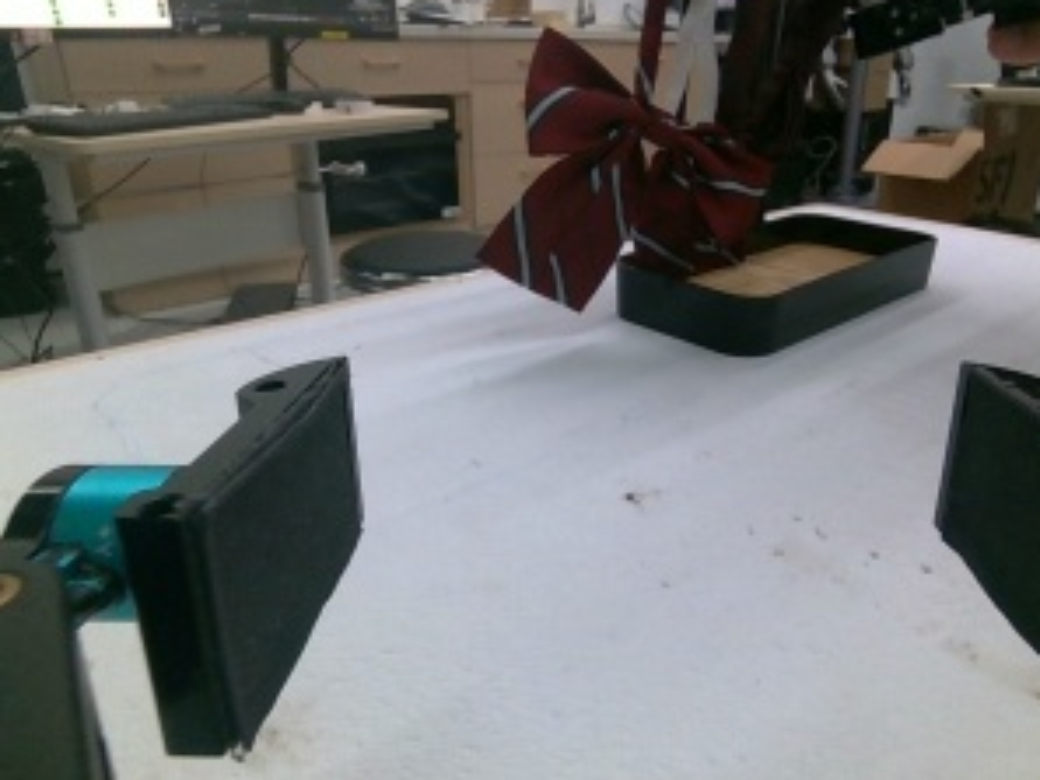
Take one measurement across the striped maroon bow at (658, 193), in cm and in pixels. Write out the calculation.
True span ~ 10.4 cm
Opposite edges: (551, 164), (757, 220)
Span in the image = sqrt((757 - 551)**2 + (220 - 164)**2) = 213 px
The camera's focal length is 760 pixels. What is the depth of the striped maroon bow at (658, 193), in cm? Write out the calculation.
Distance from the camera = focal length * true span / span in the image = 760 * 10.4 / 213 = 37.1 cm
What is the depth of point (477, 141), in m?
2.872
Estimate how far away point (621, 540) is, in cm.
22.7
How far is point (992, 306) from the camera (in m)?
0.437
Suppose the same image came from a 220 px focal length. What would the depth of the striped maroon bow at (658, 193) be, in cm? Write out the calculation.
Distance from the camera = focal length * true span / span in the image = 220 * 10.4 / 213 = 10.7 cm
